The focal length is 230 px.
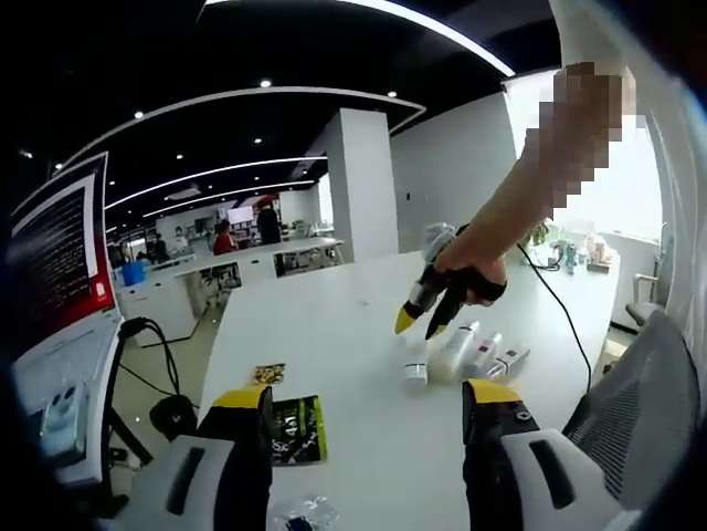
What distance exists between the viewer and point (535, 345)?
0.357 metres

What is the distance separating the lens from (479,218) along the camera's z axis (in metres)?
0.268

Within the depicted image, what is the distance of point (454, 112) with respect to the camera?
248.6cm

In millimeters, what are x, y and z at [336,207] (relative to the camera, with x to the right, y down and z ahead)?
(-387, -994, 3127)

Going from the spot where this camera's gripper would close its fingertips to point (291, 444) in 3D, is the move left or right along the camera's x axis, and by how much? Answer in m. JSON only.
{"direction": "left", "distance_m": 0.089}

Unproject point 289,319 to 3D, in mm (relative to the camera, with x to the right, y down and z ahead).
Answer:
(-206, 111, 620)

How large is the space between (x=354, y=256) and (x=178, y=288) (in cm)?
220.9

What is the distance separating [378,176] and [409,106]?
1.235 meters

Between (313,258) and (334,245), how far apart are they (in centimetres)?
186.5

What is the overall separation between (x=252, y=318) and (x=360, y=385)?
456 millimetres

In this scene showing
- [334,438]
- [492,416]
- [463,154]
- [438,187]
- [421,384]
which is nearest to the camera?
[492,416]

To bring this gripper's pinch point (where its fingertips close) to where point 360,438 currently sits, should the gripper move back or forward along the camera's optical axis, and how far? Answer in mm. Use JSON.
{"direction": "forward", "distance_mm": 117}

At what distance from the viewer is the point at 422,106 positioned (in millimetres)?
2663

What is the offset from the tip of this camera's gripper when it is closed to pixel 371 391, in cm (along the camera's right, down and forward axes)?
(1.4, 12.0, 20.5)

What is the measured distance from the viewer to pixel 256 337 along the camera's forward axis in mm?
522

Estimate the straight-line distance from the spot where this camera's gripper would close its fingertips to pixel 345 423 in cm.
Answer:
20.4

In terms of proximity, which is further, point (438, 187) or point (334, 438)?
point (438, 187)

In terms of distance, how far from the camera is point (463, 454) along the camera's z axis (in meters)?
0.193

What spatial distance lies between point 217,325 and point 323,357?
8.462 feet

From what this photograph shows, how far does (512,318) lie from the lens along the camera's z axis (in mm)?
479

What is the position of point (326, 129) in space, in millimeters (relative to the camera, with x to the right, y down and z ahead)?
(-561, -2208, 2928)

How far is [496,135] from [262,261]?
3.090 m

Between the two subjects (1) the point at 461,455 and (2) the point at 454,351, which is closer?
(1) the point at 461,455

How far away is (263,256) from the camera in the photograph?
2254 millimetres

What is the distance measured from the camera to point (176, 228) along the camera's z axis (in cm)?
440.6

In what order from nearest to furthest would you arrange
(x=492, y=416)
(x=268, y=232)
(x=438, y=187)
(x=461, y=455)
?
1. (x=492, y=416)
2. (x=461, y=455)
3. (x=438, y=187)
4. (x=268, y=232)

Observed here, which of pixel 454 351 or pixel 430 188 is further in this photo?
pixel 430 188
